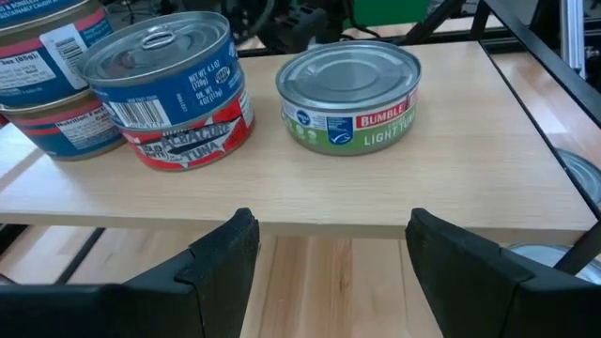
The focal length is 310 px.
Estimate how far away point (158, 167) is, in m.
0.18
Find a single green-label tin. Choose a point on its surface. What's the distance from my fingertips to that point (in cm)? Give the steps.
Where the fingertips would meet: pixel (331, 224), depth ≈ 11.0 cm
Single green-label tin: pixel (349, 94), depth ≈ 16.2 cm
Forward = object depth - fingertip depth = 16.2 - 11.0 = 5.2 cm
Right of the fingertips ≈ 1.5 cm
Down from the fingertips ≈ -6.0 cm
Total distance = √(forward² + right² + down²) = √(5.2² + 1.5² + (-6.0)²) = 8.1 cm
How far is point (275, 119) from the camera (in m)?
0.21
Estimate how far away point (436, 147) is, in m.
0.17
